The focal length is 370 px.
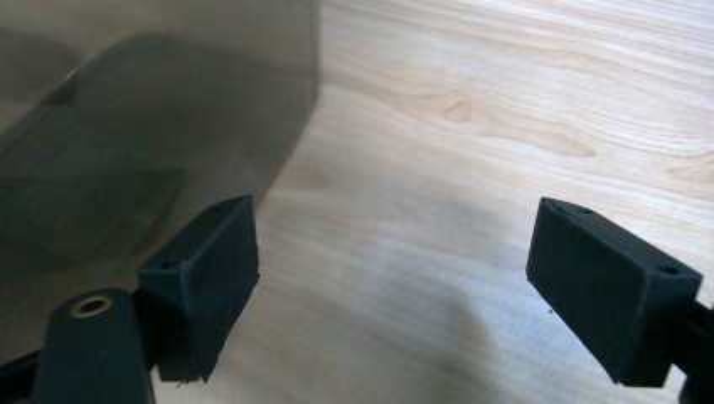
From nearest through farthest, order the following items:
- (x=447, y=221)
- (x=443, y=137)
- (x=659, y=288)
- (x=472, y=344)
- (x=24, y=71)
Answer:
(x=659, y=288) < (x=472, y=344) < (x=447, y=221) < (x=443, y=137) < (x=24, y=71)

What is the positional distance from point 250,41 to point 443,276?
0.16m

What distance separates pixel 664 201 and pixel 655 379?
104 millimetres

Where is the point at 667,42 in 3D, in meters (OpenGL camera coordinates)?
(0.160, 0.081, -0.187)

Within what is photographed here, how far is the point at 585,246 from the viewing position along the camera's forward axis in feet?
0.25

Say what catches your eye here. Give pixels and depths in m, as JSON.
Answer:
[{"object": "box wall", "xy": [154, 110], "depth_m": 0.170}]

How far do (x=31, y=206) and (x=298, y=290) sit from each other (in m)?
0.11

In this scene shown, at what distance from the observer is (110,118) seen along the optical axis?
0.551 feet

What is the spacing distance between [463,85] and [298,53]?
85 mm

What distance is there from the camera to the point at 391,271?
12.9 centimetres

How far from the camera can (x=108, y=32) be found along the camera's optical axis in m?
0.20

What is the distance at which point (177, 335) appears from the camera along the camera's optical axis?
0.215ft

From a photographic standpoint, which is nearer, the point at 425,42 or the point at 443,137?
the point at 443,137

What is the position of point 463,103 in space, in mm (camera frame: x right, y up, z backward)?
(49, 45, -168)

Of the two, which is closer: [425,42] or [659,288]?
[659,288]

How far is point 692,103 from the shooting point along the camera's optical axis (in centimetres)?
16.6

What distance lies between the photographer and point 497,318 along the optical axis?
0.12 meters

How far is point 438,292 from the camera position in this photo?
0.410ft
